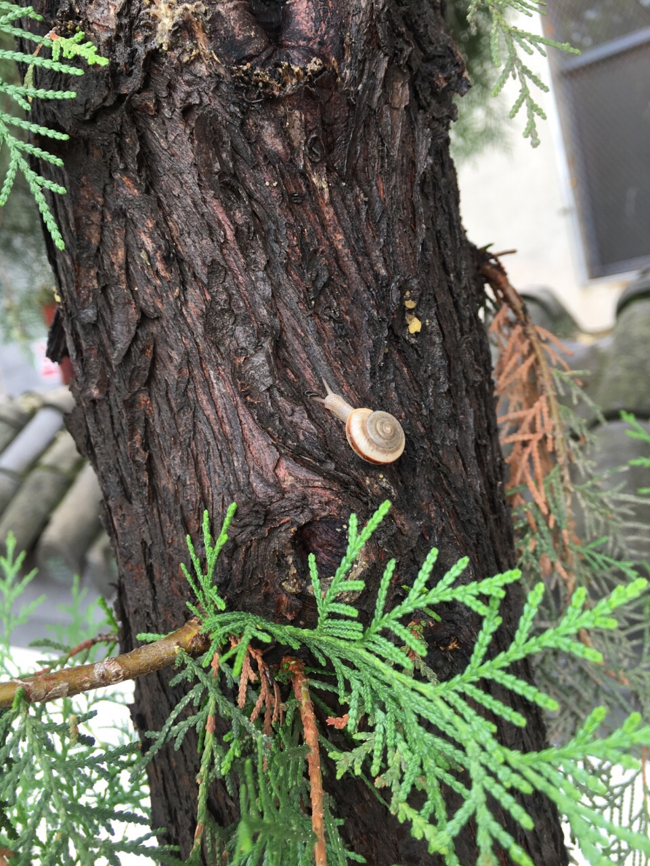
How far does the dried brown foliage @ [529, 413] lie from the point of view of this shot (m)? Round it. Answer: 0.29
